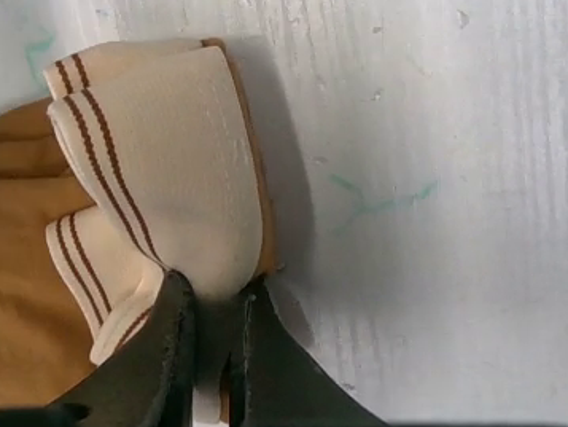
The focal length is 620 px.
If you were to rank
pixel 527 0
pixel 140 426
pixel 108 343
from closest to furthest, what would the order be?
pixel 140 426 → pixel 527 0 → pixel 108 343

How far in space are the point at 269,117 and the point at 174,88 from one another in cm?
2.6

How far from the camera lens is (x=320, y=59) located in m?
0.134

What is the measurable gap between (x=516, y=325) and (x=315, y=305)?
0.152 feet

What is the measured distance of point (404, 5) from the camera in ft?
0.418

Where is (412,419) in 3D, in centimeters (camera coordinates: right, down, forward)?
(3.2, 5.1, 15.8)

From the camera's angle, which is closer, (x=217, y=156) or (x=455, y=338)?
(x=217, y=156)

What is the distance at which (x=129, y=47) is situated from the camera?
0.130m

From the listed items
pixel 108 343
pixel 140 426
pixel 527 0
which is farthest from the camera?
pixel 108 343

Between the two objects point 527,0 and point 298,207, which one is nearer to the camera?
point 527,0

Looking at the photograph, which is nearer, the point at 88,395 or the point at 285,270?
the point at 88,395

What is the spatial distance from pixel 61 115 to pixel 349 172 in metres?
0.063

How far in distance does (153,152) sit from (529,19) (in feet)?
0.263

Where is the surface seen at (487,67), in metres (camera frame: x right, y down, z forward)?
(0.042, -0.030, 0.129)

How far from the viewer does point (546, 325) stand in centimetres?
14.4

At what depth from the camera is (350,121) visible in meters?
0.137

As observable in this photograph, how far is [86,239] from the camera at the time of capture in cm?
13.9

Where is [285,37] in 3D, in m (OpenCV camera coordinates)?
(0.000, -0.038, 0.134)

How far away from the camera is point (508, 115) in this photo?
5.16 inches

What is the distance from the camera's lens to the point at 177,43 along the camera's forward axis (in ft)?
0.440

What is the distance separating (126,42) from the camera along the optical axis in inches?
5.22

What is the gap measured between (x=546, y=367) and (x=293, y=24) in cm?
9.8
